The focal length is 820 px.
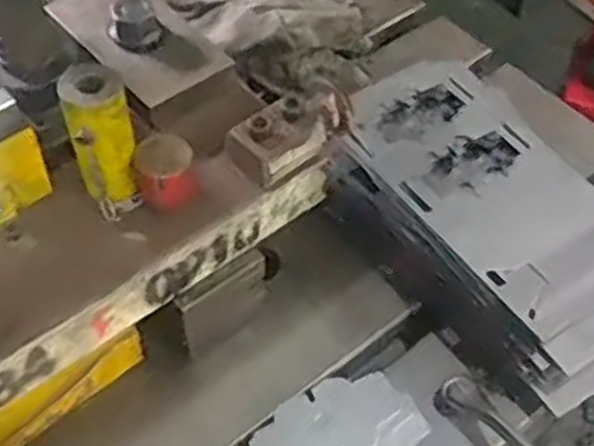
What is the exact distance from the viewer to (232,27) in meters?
0.818

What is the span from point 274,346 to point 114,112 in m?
0.256

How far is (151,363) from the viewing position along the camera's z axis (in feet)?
2.194

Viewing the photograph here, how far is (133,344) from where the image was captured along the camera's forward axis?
62.9 centimetres

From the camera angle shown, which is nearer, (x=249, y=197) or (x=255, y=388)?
(x=249, y=197)

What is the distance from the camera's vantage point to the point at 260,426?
599 millimetres

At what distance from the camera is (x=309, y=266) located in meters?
0.712

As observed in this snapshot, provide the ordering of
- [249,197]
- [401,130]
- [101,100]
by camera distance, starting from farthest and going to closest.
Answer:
[401,130]
[249,197]
[101,100]

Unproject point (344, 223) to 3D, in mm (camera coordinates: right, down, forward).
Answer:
(43, 0, 731)

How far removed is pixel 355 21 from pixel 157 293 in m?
0.417

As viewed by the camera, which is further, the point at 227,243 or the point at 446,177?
the point at 446,177

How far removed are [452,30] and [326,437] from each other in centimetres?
50.5

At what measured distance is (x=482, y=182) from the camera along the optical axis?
0.675 m

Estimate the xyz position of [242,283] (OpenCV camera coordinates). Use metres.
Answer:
(-0.042, 0.046, 0.625)

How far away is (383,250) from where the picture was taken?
708mm

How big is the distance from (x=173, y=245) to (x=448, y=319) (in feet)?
0.808

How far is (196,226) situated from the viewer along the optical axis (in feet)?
1.874

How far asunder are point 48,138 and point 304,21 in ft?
1.102

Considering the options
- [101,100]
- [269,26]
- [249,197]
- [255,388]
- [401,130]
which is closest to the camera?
[101,100]

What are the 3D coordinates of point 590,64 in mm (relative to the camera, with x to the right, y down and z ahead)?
(429, -231, 1187)

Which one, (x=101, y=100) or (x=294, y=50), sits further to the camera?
(x=294, y=50)

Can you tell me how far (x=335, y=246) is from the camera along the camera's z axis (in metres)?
0.714

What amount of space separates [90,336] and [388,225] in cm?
27.0
